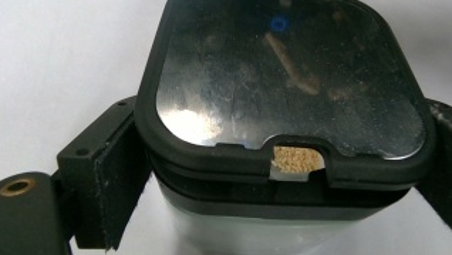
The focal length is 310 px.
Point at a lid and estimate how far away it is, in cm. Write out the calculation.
Location: (276, 67)
Opposite edges: (143, 76), (420, 92)
Apparent span = sqrt((420 - 143)^2 + (92 - 76)^2) = 277 px
Actual span: about 7.0 cm
Distance = focal length * actual span / apparent span = 310 * 7.0 / 277 = 7.8 cm
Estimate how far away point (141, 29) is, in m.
0.212
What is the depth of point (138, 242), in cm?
14.1
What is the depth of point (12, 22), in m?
0.203
